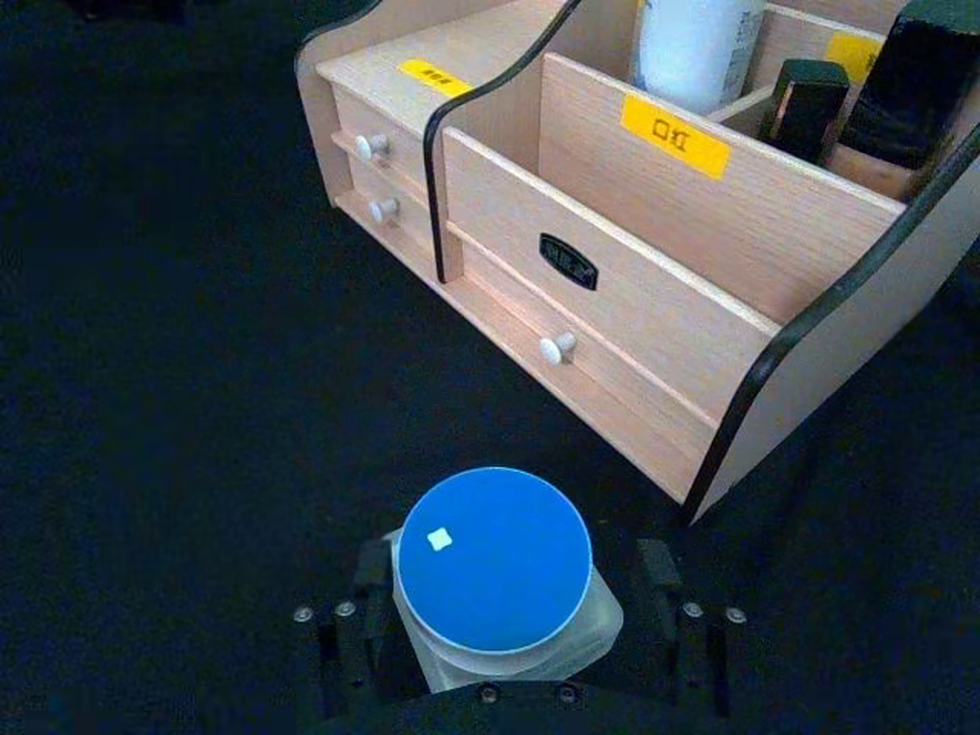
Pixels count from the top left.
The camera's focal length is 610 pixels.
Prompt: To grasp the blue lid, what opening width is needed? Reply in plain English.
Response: Measured across, the blue lid comes to 5.3 cm.

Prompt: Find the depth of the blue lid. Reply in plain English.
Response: The blue lid appears at a camera distance of 16.6 cm.

